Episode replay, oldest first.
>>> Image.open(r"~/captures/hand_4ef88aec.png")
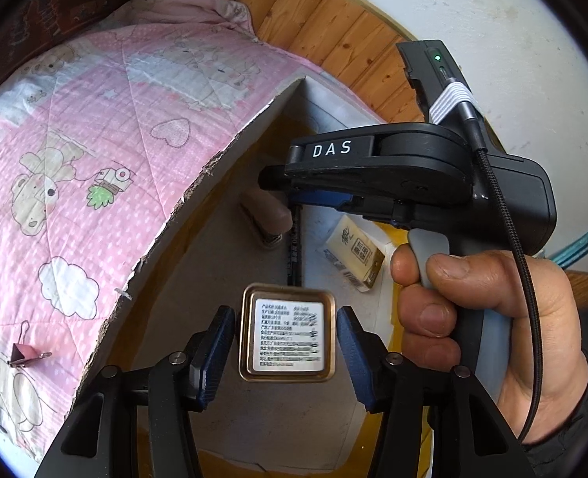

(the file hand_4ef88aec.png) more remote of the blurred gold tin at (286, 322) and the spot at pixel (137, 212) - the spot at pixel (137, 212)
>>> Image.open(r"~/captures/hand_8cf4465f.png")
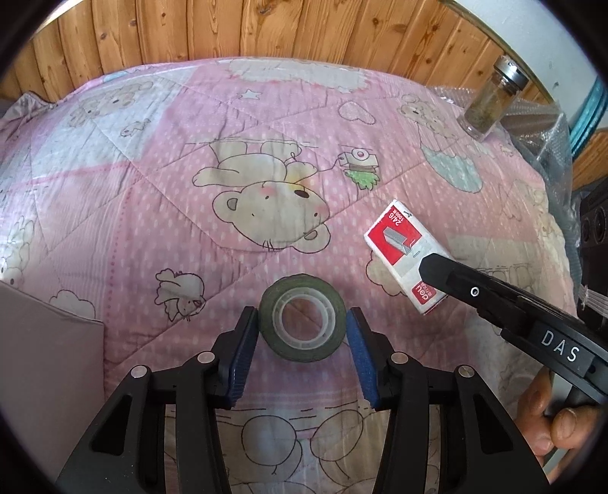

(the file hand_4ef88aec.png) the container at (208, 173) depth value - 0.097 meters
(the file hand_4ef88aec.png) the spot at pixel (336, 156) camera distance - 0.093 meters
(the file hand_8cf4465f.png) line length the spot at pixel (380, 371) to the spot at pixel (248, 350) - 0.055 meters
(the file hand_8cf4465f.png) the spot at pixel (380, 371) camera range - 0.071 meters
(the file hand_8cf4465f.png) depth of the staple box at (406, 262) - 0.140 meters
